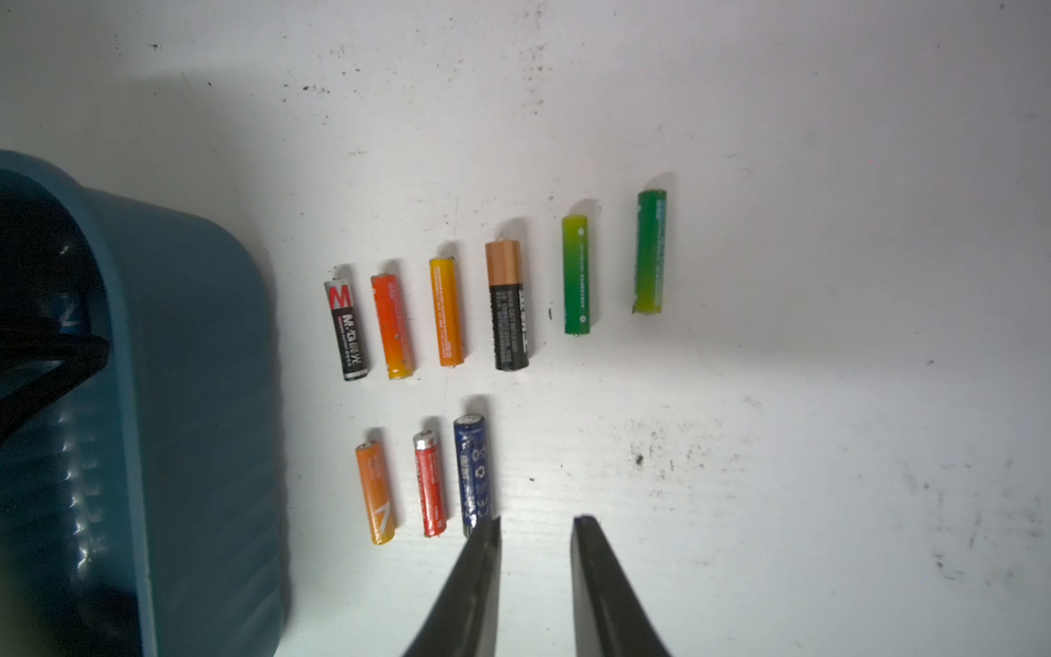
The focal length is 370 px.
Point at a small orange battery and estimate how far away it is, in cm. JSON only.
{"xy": [385, 283], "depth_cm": 15.6}
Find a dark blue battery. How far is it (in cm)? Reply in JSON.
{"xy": [468, 427], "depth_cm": 15.4}
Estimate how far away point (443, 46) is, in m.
0.151
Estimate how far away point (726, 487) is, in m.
0.148
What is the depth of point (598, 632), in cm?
6.1
